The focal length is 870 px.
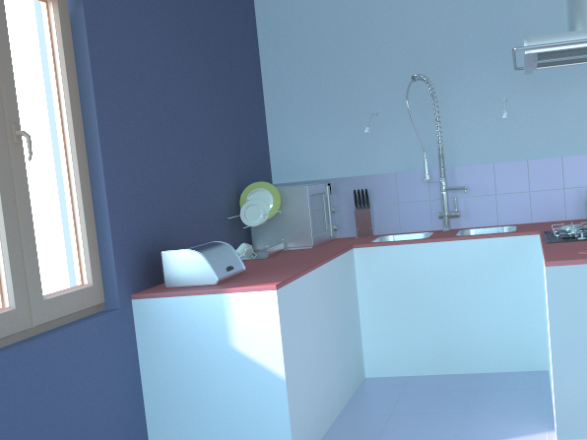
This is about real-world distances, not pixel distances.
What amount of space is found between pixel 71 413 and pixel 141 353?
557mm

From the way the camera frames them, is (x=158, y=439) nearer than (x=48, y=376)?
No

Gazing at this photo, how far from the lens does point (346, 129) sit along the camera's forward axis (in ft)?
17.7

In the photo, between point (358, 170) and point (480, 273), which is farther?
point (358, 170)

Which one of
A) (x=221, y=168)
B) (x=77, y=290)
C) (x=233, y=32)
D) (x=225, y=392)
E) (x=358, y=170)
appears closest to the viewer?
(x=77, y=290)

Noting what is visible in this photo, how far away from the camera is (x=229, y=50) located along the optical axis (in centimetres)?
493

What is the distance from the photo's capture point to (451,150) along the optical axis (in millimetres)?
5223

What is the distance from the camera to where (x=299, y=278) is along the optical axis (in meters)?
3.67

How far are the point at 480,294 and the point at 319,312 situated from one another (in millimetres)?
1128

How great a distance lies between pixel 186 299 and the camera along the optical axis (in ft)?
11.2

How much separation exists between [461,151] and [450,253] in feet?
2.67

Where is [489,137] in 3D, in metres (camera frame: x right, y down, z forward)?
(1.16, -0.49, 5.16)

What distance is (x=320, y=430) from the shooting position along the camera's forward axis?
3.79 meters

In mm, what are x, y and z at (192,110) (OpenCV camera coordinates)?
(-489, -529, 4303)

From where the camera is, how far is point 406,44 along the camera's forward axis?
207 inches

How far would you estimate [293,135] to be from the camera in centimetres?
547

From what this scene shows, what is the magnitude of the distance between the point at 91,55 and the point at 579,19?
7.08 ft

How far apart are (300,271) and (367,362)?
1295mm

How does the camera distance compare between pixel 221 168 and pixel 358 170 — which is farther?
pixel 358 170

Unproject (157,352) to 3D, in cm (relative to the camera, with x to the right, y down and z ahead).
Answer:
(-54, 53, 347)

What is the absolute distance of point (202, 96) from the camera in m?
4.45

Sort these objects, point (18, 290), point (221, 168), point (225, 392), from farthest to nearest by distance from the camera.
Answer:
1. point (221, 168)
2. point (225, 392)
3. point (18, 290)

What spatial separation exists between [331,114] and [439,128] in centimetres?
69
